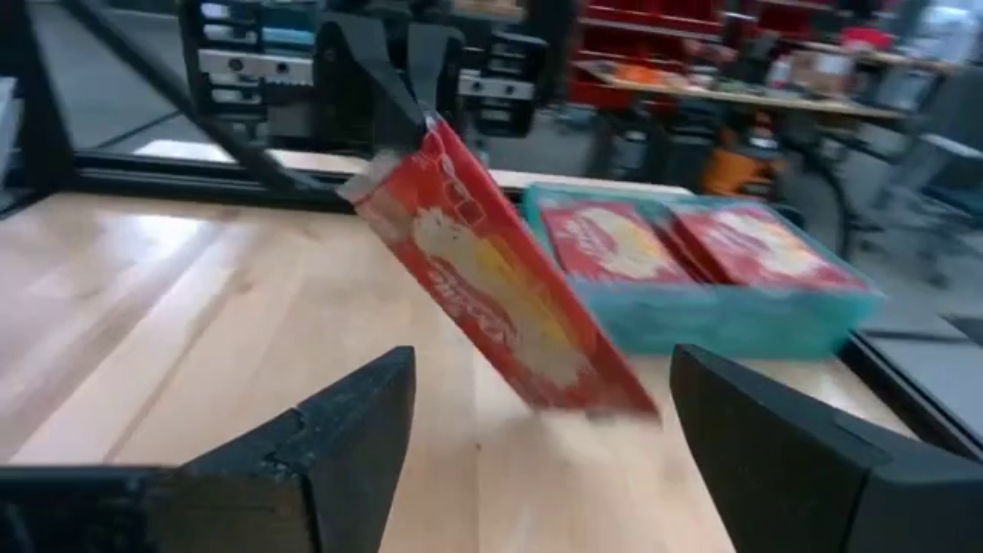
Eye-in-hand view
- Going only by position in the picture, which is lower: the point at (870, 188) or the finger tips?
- The finger tips.
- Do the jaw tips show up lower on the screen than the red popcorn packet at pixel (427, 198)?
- Yes.
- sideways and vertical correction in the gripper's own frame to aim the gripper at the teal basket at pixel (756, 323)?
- Right: 182 mm; down: 102 mm.
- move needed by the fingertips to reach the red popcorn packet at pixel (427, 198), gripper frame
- Left: 38 mm; up: 15 mm; forward: 108 mm.
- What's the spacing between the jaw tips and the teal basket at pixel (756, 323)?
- 313 mm.
